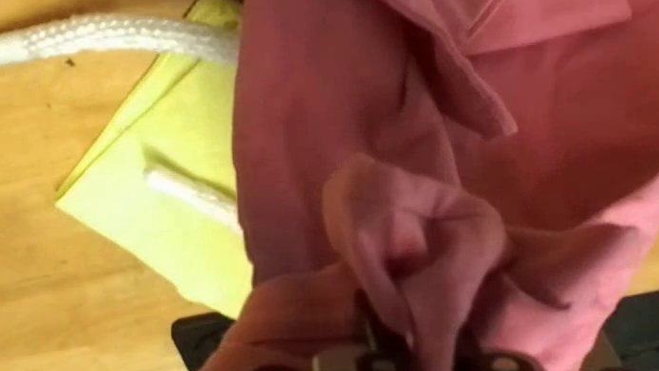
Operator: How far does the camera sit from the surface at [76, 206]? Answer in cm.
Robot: 36.6
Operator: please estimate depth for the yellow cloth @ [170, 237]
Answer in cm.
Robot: 37.8
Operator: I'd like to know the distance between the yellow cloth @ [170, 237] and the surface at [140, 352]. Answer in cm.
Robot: 15.5
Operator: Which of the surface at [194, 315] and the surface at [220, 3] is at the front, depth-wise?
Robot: surface at [220, 3]
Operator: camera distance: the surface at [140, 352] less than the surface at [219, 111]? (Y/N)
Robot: N
